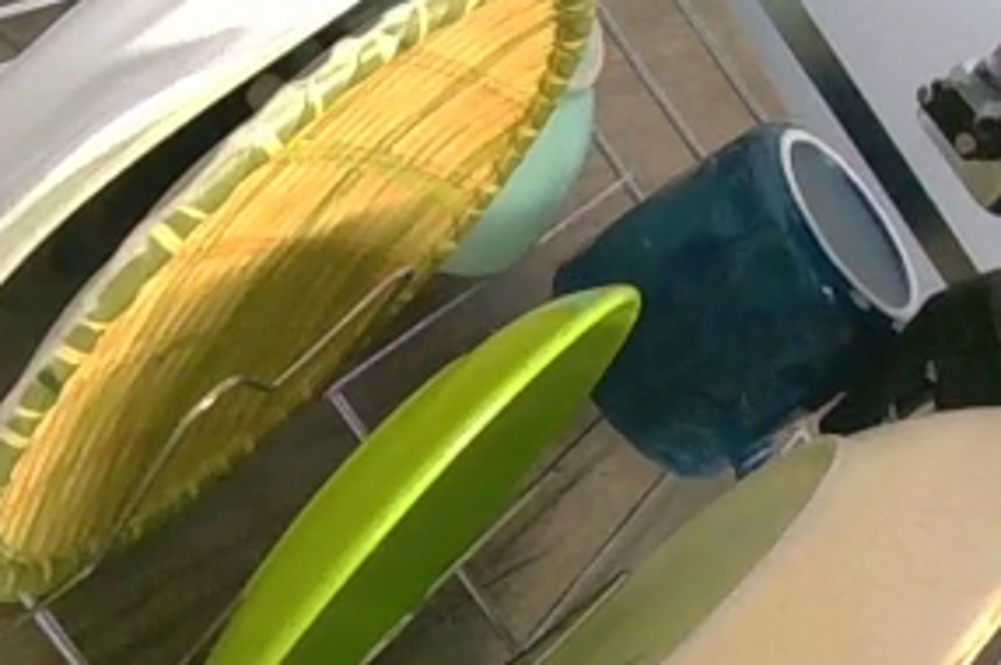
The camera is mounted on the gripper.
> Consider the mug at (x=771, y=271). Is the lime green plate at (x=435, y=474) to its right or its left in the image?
left
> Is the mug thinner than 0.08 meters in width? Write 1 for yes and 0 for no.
0
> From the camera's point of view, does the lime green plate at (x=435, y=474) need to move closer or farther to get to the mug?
farther
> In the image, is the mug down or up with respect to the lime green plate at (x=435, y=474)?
up
